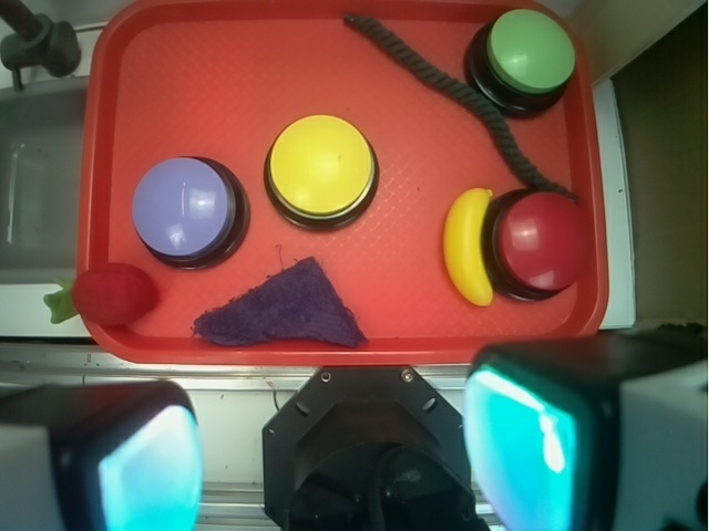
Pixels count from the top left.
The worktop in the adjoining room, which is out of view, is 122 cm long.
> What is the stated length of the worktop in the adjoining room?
122 cm
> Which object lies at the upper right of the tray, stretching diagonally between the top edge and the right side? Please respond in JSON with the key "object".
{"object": "dark rope"}
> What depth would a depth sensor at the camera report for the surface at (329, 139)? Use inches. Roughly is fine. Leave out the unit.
10
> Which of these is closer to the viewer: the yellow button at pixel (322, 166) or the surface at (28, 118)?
yellow button at pixel (322, 166)
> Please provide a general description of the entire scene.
A red tray holds four round, dome-topped buttons in different colours, along with a dark rope, a piece of purple cloth, a toy banana and a red object with a green top. The tray appears to rest over a pale surface beside a grey sink basin with a tap. At the bottom of the view, the black parts of a gripper are visible, with glowing cyan surfaces on either side.
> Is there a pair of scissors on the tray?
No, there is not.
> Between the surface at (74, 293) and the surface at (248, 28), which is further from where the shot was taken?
surface at (248, 28)
